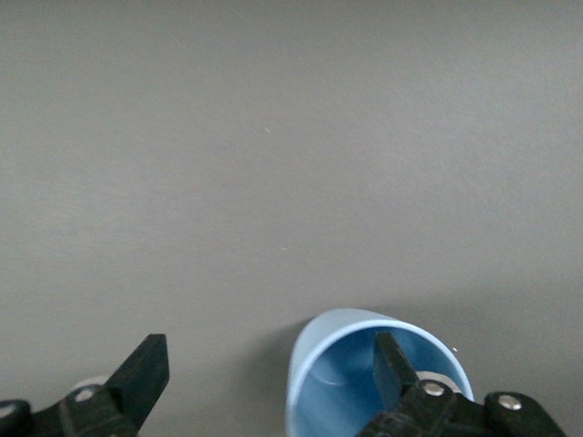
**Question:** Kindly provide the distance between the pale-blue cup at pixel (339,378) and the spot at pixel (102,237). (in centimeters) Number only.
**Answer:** 19.4

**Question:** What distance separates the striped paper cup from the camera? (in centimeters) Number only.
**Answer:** Not in frame

